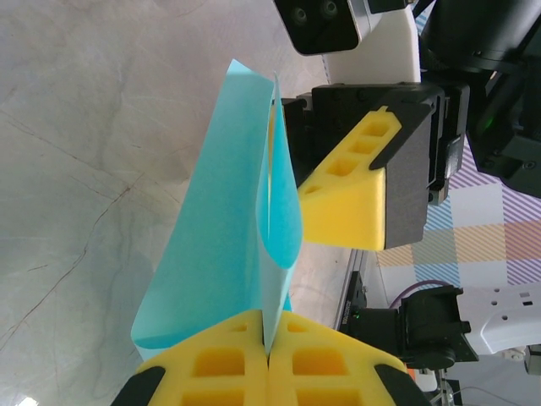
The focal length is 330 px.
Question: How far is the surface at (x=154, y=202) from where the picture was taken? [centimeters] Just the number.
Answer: 17.2

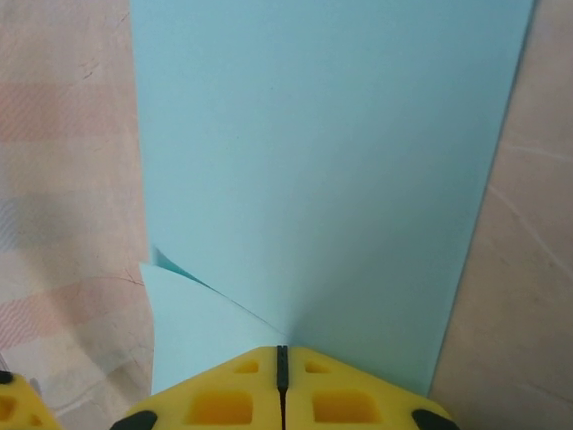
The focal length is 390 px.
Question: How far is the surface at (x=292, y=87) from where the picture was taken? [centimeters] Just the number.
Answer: 7.7

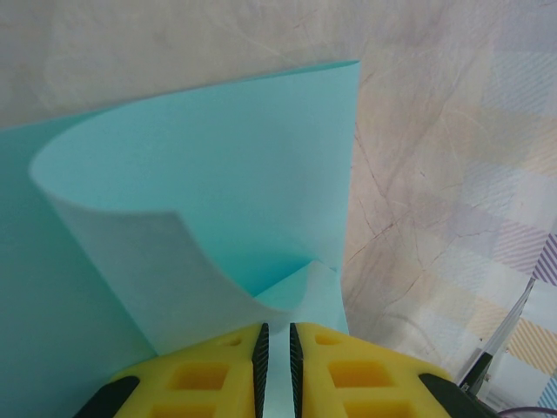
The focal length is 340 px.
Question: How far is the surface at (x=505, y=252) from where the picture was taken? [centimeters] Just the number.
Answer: 30.2

